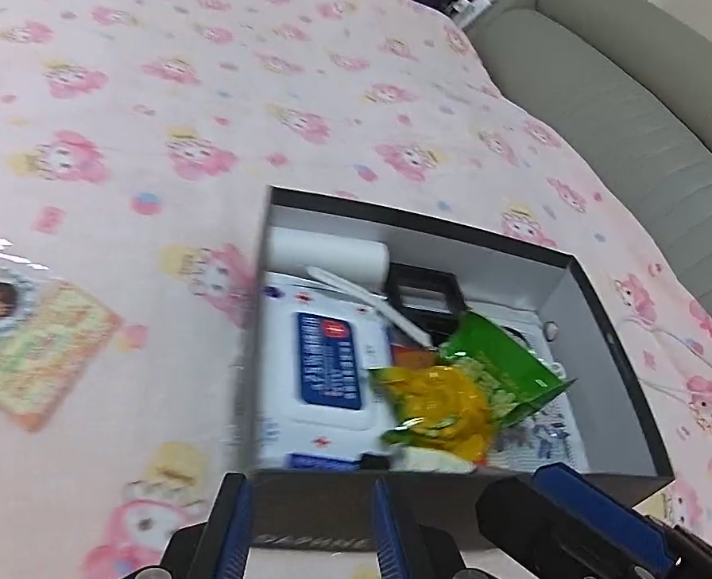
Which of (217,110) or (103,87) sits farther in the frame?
(217,110)

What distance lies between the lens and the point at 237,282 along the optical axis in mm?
418

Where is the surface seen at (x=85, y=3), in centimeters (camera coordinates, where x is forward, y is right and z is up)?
(61.9, -42.1, 49.6)

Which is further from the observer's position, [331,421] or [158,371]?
[158,371]

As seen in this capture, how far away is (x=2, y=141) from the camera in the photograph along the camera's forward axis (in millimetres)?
368

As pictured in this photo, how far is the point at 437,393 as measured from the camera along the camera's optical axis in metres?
0.300

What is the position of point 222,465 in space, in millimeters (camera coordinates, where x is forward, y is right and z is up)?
(293, -86, -113)

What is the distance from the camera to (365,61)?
2.932 feet

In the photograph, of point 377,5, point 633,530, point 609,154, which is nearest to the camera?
point 633,530

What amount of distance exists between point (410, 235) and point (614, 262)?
0.429m

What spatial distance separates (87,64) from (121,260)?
347 millimetres

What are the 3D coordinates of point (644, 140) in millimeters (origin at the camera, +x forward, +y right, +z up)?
(787, 549, 301)

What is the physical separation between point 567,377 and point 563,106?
29.39 inches

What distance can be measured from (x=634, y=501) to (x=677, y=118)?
839 mm

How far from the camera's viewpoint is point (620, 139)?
32.42 inches

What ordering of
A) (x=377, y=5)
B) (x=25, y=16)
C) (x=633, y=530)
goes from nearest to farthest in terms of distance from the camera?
(x=633, y=530) → (x=25, y=16) → (x=377, y=5)

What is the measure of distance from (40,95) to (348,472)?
51.1cm

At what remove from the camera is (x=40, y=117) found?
413mm

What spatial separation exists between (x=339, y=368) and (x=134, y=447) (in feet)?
0.458

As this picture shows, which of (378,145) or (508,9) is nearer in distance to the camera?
(378,145)

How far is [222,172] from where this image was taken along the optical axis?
499mm

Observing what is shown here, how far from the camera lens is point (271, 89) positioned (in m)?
0.697

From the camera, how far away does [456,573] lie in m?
0.075
